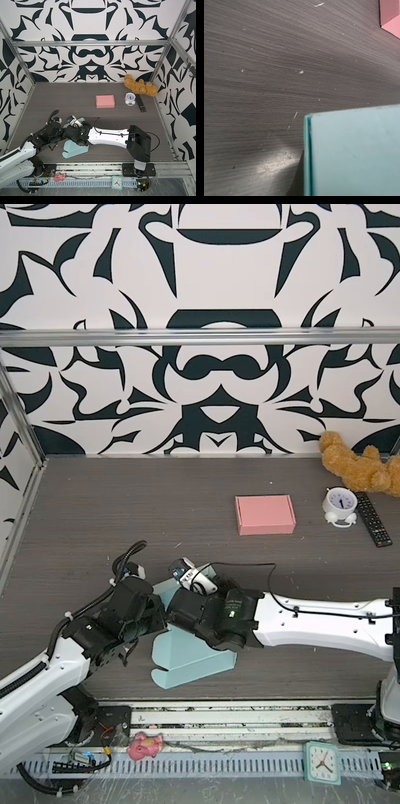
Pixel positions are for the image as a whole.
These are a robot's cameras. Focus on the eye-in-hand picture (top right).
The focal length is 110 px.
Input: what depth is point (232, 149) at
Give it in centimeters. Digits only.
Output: 12.2
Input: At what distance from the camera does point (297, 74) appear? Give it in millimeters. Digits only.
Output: 155
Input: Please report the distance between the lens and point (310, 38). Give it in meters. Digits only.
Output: 0.166
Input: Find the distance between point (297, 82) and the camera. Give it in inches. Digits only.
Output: 6.1
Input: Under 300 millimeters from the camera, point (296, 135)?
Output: yes
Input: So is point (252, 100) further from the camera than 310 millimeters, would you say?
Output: no
